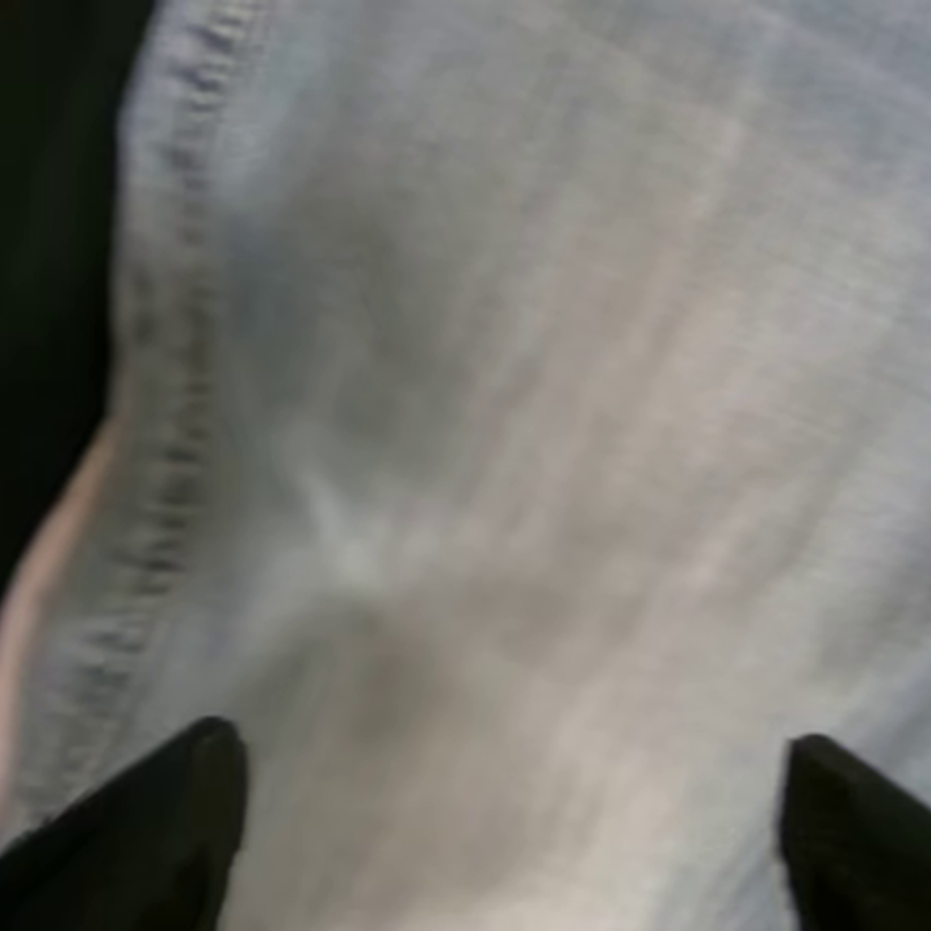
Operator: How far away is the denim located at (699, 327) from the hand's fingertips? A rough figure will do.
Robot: 9 cm
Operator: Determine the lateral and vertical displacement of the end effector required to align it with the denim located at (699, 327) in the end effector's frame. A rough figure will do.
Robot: right by 3 cm, up by 3 cm
